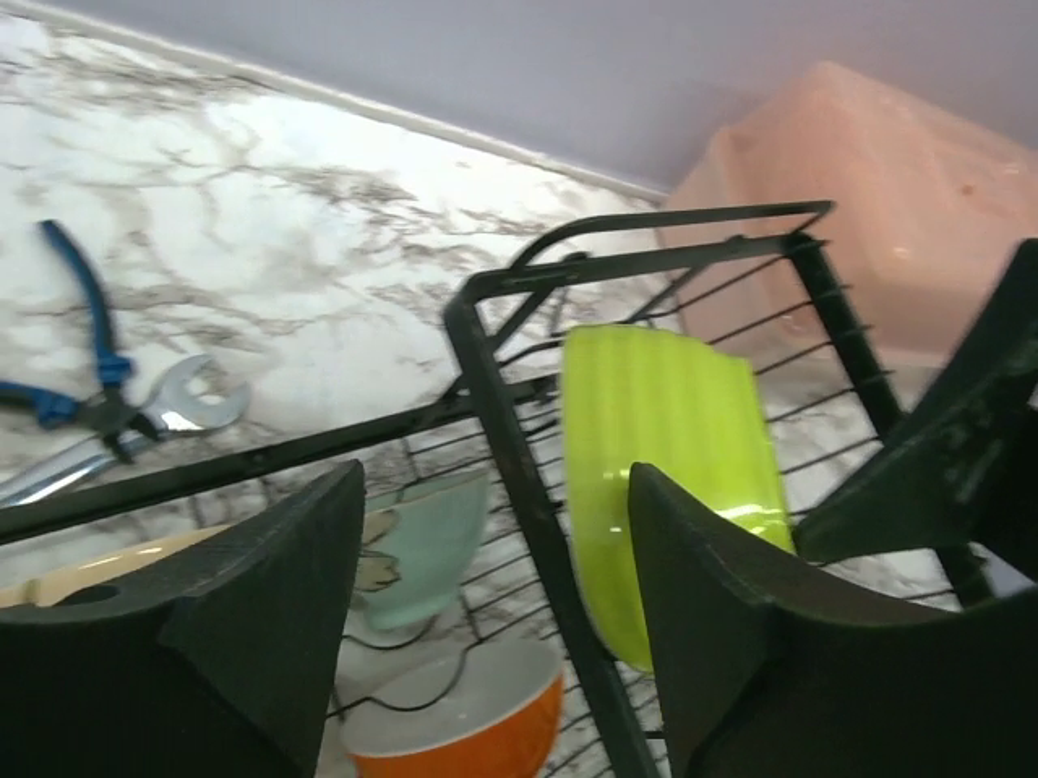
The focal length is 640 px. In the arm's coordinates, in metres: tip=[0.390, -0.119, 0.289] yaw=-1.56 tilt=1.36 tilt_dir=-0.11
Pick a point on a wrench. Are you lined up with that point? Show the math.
Wrench: at (179, 414)
Going straight down, the gripper lands at: (289, 612)
Error right in the picture ≈ -0.080 m
Error up in the picture ≈ 0.106 m
Picture right, in the arm's axes = (cos(yaw), sin(yaw)) = (cos(-1.56), sin(-1.56)) = (0.011, -1.000)
Picture up, in the arm's axes = (-sin(yaw), cos(yaw)) = (1.000, 0.011)
Move = error right × picture right + error up × picture up = -0.080 × (0.011, -1.000) + 0.106 × (1.000, 0.011) = (0.105, 0.081) m
Goal = tip + move = (0.390, -0.119) + (0.105, 0.081) = (0.495, -0.038) m
Distance to move = √(0.105² + 0.081²) = 0.133 m
Lined up (within 0.02 m)? 0.133 ≥ 0.02, so no
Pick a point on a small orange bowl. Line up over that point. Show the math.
Small orange bowl: at (492, 728)
Going straight down, the gripper lands at: (289, 612)
Error right in the picture ≈ 0.073 m
Error up in the picture ≈ -0.058 m
Picture right, in the arm's axes = (cos(yaw), sin(yaw)) = (cos(-1.56), sin(-1.56)) = (0.011, -1.000)
Picture up, in the arm's axes = (-sin(yaw), cos(yaw)) = (1.000, 0.011)
Move = error right × picture right + error up × picture up = 0.073 × (0.011, -1.000) + (-0.058) × (1.000, 0.011) = (-0.057, -0.074) m
Goal = tip + move = (0.390, -0.119) + (-0.057, -0.074) = (0.333, -0.193) m
Distance to move = √((-0.057)² + (-0.074)²) = 0.093 m
Lined up to begin with (within 0.02 m)? 0.093 ≥ 0.02, so no
